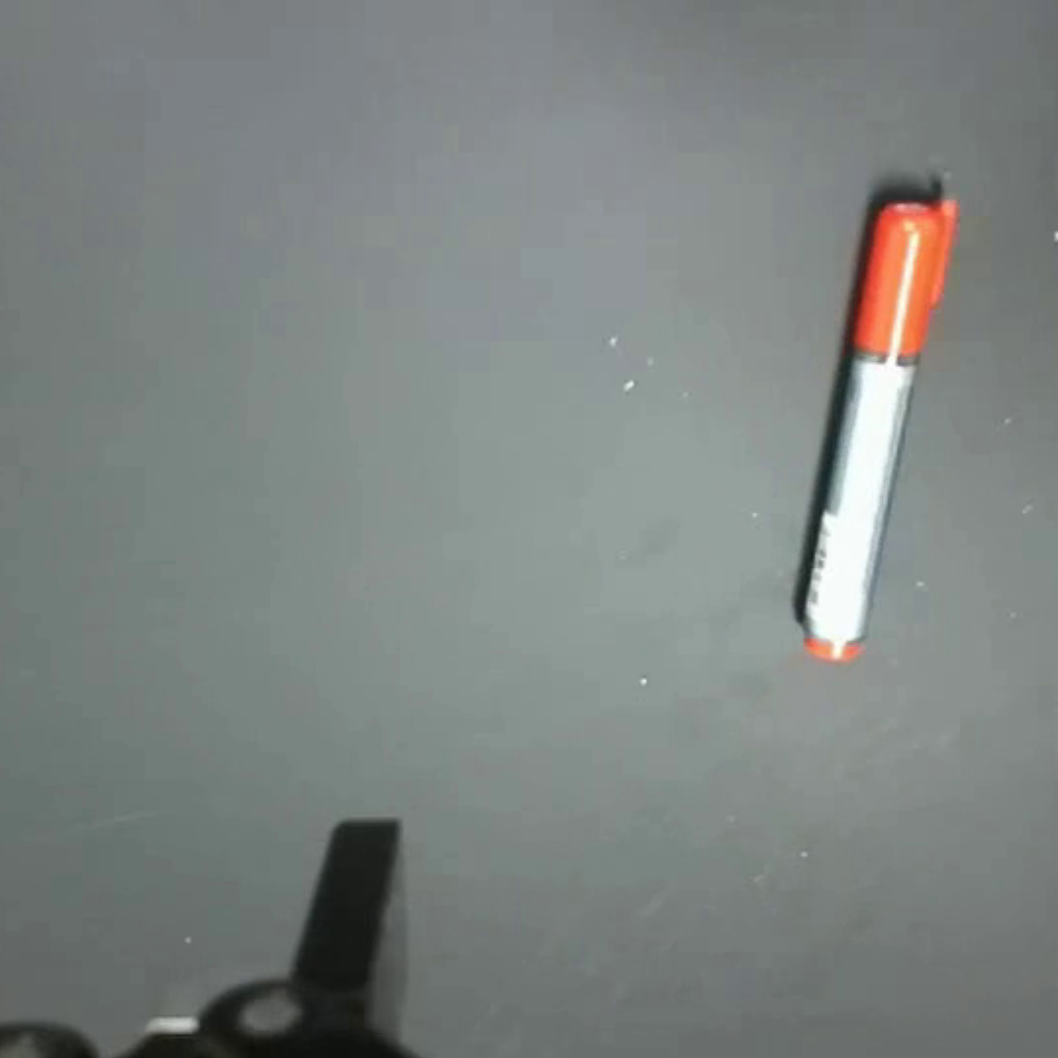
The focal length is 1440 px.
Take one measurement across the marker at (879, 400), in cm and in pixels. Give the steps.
Actual span: about 13.3 cm
Endpoints: (830, 659), (918, 203)
Span in pixels = sqrt((918 - 830)^2 + (659 - 203)^2) = 464 px
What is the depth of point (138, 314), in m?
0.39
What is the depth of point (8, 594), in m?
0.43
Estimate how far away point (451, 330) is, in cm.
39.4
